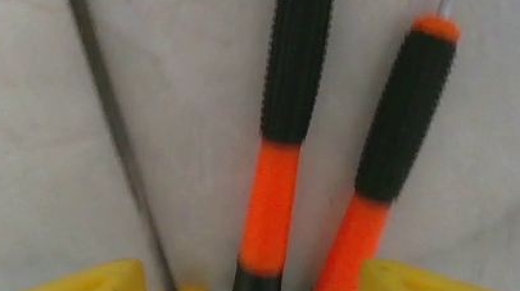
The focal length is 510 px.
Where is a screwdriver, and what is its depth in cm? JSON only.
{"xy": [416, 81], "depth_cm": 11.6}
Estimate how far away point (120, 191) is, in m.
0.132
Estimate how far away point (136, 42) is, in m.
0.124
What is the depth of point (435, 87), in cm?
11.7
